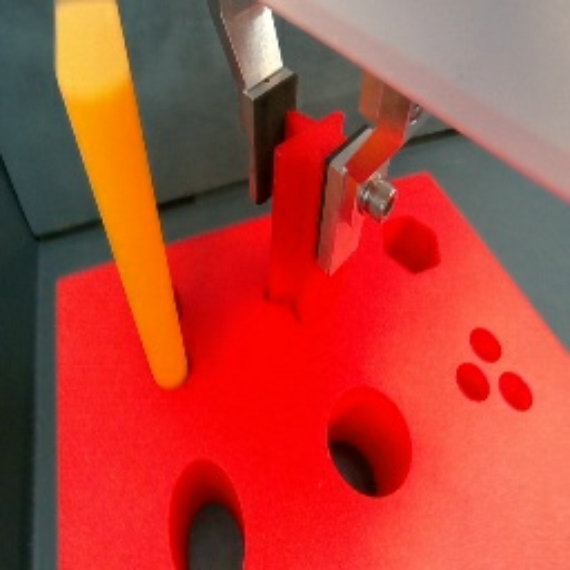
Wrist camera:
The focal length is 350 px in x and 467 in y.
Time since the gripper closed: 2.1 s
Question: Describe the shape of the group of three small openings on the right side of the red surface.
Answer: Round holes

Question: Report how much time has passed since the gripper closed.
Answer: It has been 2.1 s since the gripper closed.

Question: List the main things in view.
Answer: Red board with holes, orange rod, red peg, metal gripper fingers

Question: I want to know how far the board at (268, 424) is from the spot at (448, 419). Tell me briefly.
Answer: About 0.079m apart.

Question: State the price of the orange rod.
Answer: Can't tell from the photo

